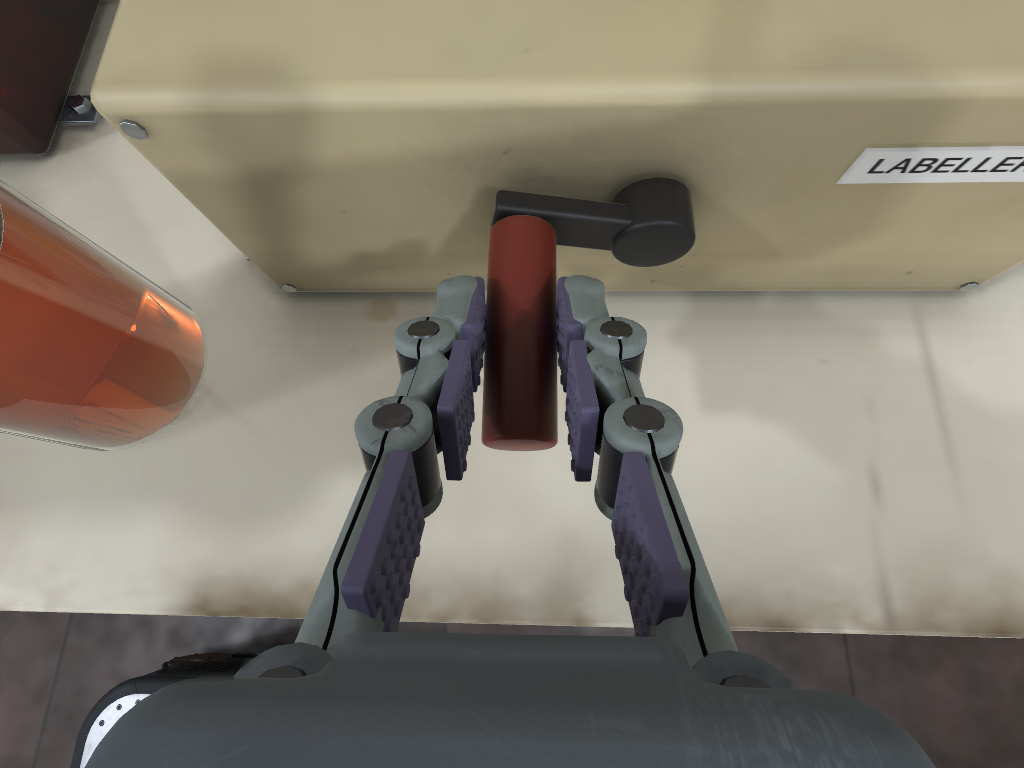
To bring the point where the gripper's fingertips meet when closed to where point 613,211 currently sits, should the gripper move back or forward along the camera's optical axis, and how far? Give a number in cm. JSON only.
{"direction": "forward", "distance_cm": 2.2}

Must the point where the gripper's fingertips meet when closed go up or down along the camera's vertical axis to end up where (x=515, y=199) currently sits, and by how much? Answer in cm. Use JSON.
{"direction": "up", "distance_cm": 4.6}

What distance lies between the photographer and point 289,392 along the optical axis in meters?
0.241

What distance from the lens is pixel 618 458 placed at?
9.5 cm

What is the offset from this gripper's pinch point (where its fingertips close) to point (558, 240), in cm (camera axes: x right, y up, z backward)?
(1.4, 3.7, -3.2)

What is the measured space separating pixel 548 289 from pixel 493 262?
0.063 ft

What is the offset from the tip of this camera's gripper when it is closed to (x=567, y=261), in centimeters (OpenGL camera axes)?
(2.2, 4.2, -7.9)

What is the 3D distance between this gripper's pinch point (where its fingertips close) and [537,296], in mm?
17

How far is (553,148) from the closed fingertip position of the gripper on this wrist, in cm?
6.4

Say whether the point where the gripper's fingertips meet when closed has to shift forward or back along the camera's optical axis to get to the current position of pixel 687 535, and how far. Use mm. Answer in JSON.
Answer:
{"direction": "back", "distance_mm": 57}

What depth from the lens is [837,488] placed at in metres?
0.218

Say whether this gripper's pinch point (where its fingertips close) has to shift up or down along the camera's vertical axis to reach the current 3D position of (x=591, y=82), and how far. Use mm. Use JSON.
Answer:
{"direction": "up", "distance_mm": 70}

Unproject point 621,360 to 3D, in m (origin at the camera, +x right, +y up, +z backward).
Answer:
(0.026, 0.006, -0.118)

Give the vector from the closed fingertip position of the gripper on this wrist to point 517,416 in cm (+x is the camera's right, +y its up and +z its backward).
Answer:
(-0.1, -2.0, 0.4)

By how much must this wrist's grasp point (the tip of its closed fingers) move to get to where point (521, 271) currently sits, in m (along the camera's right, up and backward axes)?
(0.000, 0.022, -0.009)

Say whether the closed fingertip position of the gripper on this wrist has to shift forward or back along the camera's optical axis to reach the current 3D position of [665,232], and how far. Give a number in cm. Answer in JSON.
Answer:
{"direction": "forward", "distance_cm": 2.3}

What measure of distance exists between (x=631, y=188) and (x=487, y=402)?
0.284ft

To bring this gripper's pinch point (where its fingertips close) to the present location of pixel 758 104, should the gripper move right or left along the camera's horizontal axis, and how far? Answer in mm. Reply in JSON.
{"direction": "right", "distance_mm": 66}

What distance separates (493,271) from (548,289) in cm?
1.8

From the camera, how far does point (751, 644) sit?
1001 millimetres
